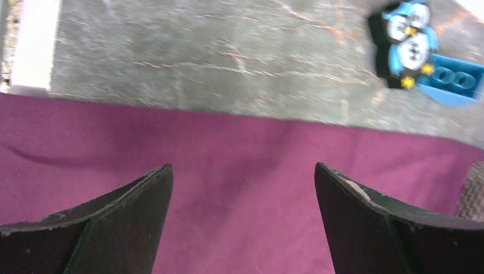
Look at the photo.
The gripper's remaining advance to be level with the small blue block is 4.0 inches.
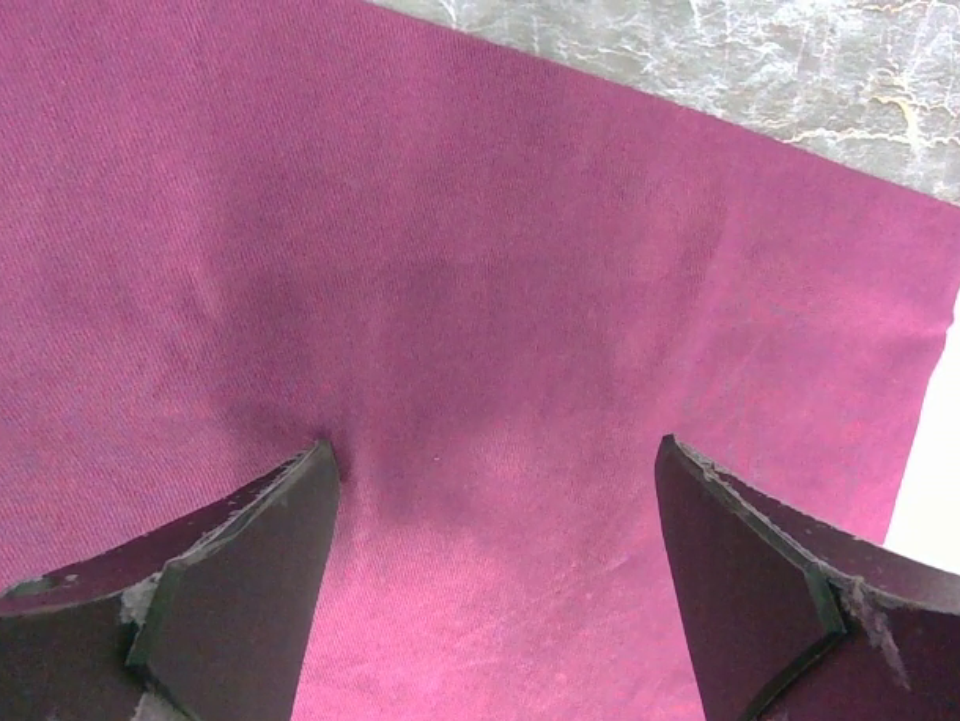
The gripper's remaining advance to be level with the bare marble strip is 3.9 inches.
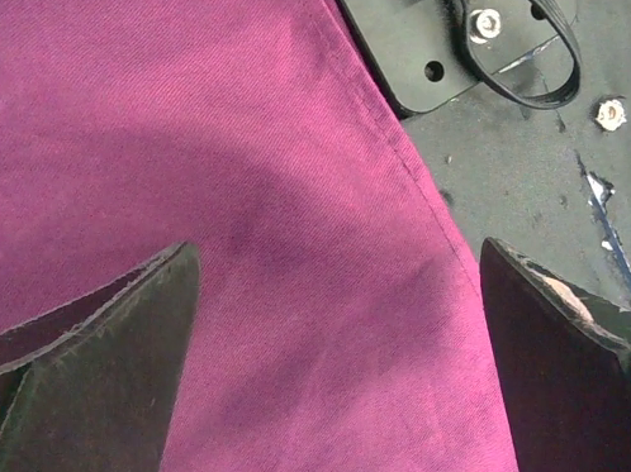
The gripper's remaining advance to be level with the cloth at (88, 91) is 1.1 inches.
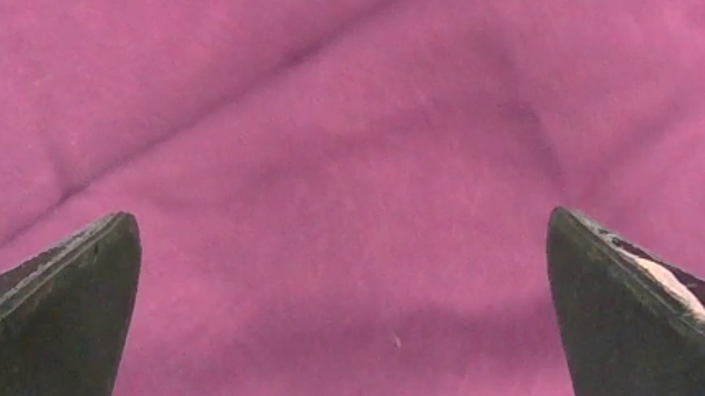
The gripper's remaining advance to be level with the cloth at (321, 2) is 5.1 inches.
